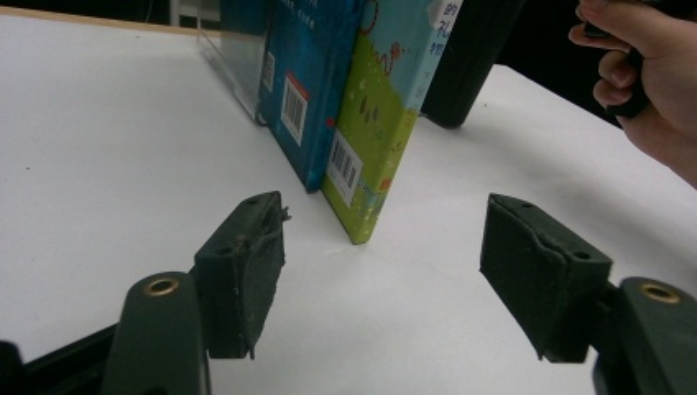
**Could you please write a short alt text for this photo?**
Two open dark gripper jaws face a row of upright books on a white surface, with a hand at the right.

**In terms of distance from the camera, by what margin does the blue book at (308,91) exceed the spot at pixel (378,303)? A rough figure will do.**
About 3 cm.

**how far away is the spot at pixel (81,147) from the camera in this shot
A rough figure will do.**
About 20 cm.

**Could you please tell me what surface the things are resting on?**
A white tabletop

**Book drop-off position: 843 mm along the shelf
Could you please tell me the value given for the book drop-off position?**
The book drop-off position is given as 843 mm along the shelf.

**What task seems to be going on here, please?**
Grasping or shelving a book

